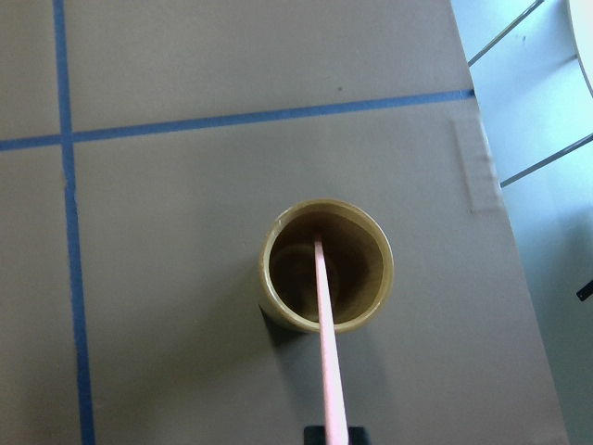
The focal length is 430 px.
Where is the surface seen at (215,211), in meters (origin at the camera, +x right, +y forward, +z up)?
(-0.075, 0.391, 0.008)

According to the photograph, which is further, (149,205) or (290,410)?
(149,205)

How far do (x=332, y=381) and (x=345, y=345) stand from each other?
0.721 ft

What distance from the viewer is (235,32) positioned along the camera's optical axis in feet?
1.416

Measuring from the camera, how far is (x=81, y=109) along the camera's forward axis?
39.7 centimetres

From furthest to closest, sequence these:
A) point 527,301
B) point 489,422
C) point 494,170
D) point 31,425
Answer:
point 494,170, point 527,301, point 489,422, point 31,425

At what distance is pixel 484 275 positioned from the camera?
1.336 feet

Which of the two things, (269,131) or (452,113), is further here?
(452,113)

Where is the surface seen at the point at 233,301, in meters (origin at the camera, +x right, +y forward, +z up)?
(-0.057, 0.376, -0.071)

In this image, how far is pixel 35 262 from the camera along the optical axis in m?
0.364

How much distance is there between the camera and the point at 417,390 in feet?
1.238

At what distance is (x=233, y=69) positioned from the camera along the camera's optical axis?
1.388ft

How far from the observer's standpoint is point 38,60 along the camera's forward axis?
0.402 m

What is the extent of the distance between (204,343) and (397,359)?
17.0 cm

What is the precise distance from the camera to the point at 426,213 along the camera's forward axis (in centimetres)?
41.4

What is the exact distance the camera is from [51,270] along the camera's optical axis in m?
0.364

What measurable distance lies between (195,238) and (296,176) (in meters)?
0.111

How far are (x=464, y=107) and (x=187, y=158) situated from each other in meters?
0.285

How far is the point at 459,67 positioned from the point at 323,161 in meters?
0.185

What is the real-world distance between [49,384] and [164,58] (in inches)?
12.08

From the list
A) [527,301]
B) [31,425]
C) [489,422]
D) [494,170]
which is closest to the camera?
[31,425]

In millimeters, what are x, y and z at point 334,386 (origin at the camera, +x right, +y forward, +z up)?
(14, 163, -63)

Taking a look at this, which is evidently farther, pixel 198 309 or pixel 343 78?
pixel 343 78
